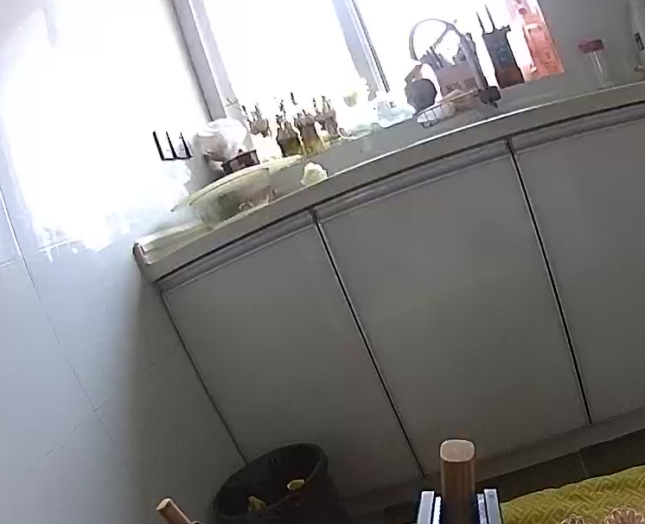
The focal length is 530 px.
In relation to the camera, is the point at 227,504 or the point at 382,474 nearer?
the point at 227,504

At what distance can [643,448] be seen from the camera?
97.2 cm

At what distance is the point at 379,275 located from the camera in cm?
107.0

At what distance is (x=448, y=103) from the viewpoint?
4.529 feet

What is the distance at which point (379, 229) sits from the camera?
1052 millimetres

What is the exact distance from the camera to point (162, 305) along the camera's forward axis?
1181 mm

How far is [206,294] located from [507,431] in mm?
733

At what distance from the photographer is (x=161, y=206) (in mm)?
1333

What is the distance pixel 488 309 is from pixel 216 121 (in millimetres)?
1095

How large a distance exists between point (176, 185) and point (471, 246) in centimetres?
84.4

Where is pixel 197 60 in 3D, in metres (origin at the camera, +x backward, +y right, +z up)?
(-1.776, -0.470, 0.719)

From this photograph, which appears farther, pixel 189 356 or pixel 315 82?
pixel 315 82

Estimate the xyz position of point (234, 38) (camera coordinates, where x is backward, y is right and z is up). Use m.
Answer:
(-1.769, -0.345, 0.795)

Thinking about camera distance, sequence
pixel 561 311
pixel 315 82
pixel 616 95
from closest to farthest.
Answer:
pixel 616 95 < pixel 561 311 < pixel 315 82

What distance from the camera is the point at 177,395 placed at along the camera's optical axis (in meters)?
1.105

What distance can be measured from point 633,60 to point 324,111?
36.87 inches

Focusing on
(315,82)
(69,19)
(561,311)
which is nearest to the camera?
(561,311)

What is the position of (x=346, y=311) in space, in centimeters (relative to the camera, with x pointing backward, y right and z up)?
(-109.9, 4.9, -10.2)

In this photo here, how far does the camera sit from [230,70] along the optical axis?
1790 mm

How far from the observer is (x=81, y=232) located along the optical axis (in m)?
1.012

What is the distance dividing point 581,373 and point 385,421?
44.3 cm

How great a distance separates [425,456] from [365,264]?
18.05 inches

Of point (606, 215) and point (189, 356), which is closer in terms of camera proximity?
point (606, 215)
